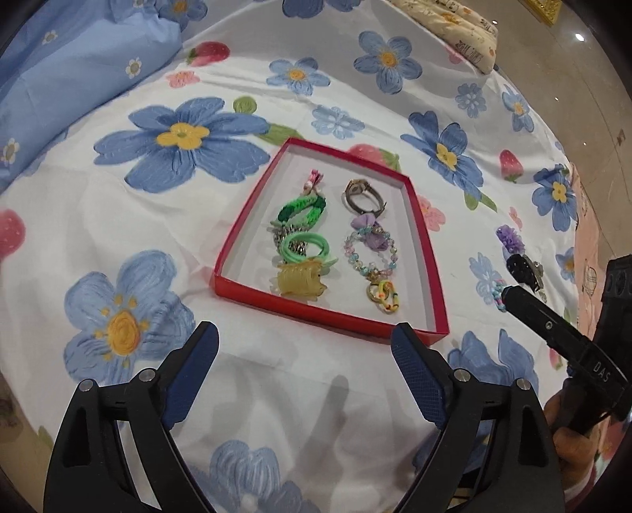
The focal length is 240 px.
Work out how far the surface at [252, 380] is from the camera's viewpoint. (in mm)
~131 millimetres
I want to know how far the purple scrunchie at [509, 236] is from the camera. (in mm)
~404 millimetres
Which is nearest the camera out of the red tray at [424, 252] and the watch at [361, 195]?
the red tray
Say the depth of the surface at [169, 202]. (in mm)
~228 millimetres
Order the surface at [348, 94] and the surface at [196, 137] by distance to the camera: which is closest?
the surface at [196, 137]
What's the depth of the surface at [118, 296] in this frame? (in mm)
~147 millimetres
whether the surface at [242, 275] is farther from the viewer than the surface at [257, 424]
yep
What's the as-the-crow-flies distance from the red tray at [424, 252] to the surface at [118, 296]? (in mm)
~320 millimetres
